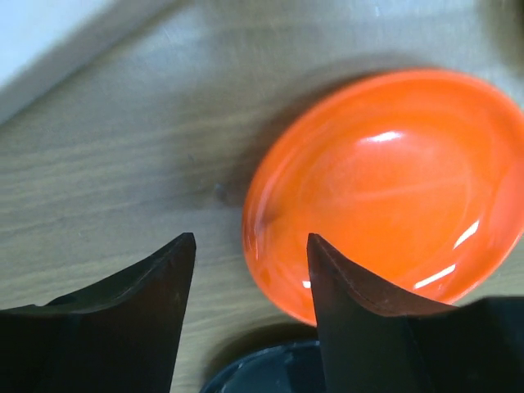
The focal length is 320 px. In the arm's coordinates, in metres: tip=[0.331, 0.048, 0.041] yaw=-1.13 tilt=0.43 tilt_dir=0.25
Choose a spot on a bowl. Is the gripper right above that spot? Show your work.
Bowl: at (403, 168)
Where the gripper would land: (249, 231)
Error right in the picture ~ 0.081 m
Error up in the picture ~ 0.025 m
Picture right, in the arm's axes = (cos(yaw), sin(yaw)) = (cos(-1.13), sin(-1.13)) = (0.427, -0.904)
Picture up, in the arm's axes = (-sin(yaw), cos(yaw)) = (0.904, 0.427)
Move = error right * picture right + error up * picture up = 0.081 * (0.427, -0.904) + 0.025 * (0.904, 0.427) = (0.057, -0.063) m
Target = tip + move = (0.331, 0.048) + (0.057, -0.063) = (0.388, -0.015) m
Length of the move = sqrt(0.057**2 + (-0.063)**2) = 0.085 m
Lined up (within 0.02 m)? 0.085 >= 0.02, so no
